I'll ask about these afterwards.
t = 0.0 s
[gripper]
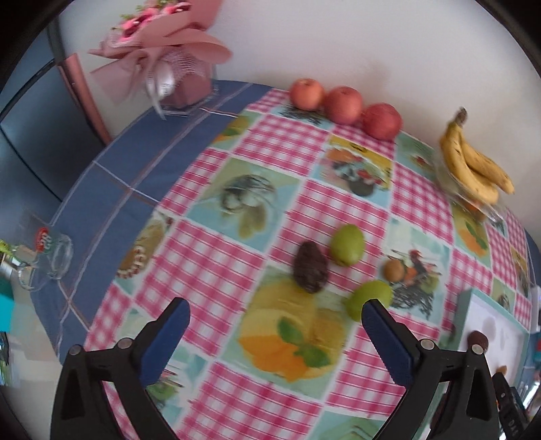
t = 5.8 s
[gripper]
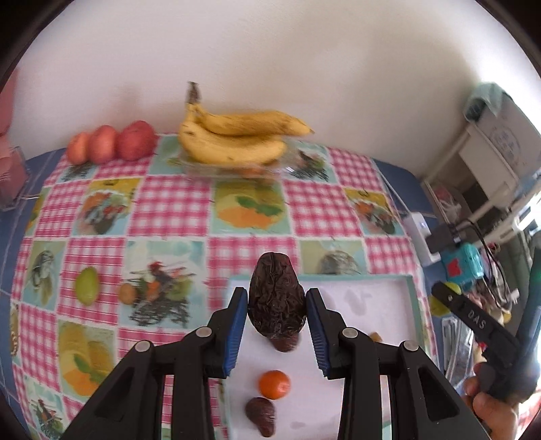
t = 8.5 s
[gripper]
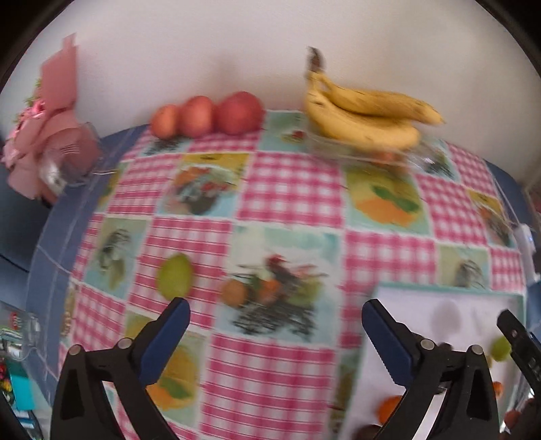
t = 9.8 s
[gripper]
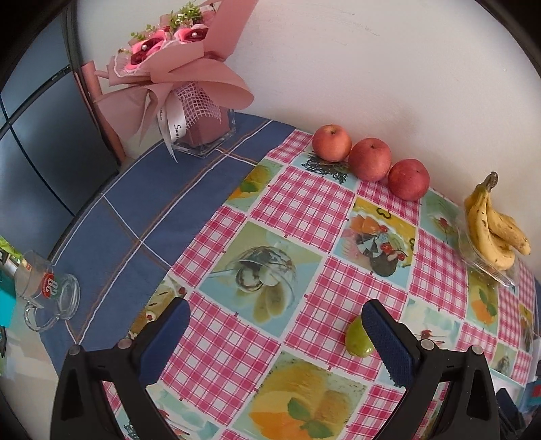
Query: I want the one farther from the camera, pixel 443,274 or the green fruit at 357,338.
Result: pixel 443,274
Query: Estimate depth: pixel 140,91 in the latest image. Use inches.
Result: 8.0
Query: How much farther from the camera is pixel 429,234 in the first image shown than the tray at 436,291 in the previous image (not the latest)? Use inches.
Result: 2.9
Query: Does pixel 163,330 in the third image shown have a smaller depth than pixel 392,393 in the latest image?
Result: yes
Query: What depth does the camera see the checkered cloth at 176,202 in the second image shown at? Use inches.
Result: 11.2
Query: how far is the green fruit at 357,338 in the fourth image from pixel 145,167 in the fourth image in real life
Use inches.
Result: 18.8
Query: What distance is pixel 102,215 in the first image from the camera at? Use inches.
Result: 10.0
